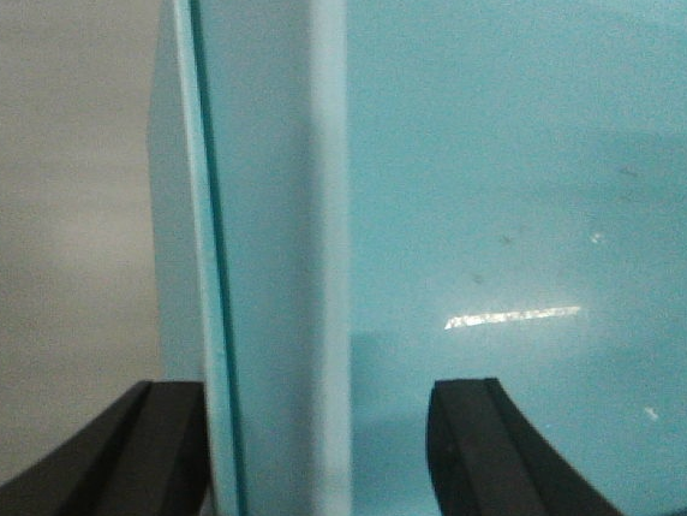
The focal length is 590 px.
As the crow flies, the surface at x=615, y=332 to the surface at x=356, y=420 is 11.6 centimetres.
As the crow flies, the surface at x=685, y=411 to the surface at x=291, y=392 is 23.6 centimetres.
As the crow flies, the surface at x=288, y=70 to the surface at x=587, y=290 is 18.8 centimetres.
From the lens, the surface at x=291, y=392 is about 8.5 centimetres away.
